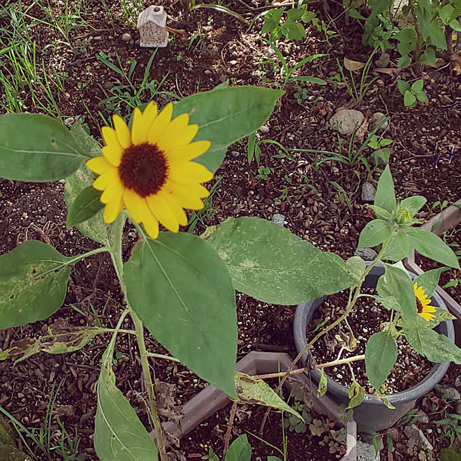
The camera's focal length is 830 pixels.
From where this photo was taken, how far away is the pot rim?
Answer:
110 cm
Which is at less depth: the gray stone at 346,121 or the sunflower stem at 137,331?
Answer:
the sunflower stem
Is point 248,64 at a shallower depth than the green leaf at 186,302?
Answer:
no
From the camera's point of view, which is nearer: the ceramic birdhouse ornament or point 459,354?
Answer:
point 459,354
Estimate the camera's range to point 362,35.
Answer:
149 cm
If I drew a straight line from the ceramic birdhouse ornament at 153,27 to point 362,35, how long would it be?
Answer:
38 cm
Range to point 239,9?
Answer:
156 cm
